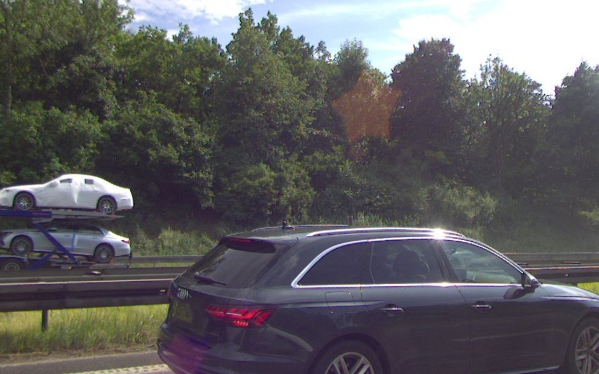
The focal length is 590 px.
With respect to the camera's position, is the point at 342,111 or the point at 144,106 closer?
the point at 144,106

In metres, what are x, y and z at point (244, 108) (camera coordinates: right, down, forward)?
(-3.65, -5.01, 39.91)

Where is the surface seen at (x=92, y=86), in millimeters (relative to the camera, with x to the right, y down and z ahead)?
(-12446, -5784, 36045)

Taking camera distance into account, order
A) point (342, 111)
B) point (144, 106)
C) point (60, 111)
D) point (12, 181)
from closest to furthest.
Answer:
1. point (12, 181)
2. point (60, 111)
3. point (144, 106)
4. point (342, 111)

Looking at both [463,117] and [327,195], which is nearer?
[327,195]

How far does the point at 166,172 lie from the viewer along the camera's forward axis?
3729 centimetres

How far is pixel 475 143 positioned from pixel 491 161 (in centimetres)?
288

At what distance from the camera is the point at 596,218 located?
54.9 meters

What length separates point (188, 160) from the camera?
117ft

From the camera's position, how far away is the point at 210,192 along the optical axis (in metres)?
37.3

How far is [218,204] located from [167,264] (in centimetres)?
3340

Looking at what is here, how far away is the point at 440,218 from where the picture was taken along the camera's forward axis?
148ft

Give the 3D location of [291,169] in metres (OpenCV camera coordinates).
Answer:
(-0.57, -1.12, 39.41)

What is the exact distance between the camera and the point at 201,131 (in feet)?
119

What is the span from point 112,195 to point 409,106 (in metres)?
32.7

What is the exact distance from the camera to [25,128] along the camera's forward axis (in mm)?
31232

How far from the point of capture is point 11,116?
103 ft

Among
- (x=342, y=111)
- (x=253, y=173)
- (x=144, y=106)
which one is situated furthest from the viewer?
(x=342, y=111)

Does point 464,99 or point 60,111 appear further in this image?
point 464,99

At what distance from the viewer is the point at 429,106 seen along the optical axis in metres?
50.1

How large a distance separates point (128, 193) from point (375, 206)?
23.0m

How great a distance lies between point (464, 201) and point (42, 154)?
98.7ft

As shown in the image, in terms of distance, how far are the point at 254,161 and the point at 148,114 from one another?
24.0ft
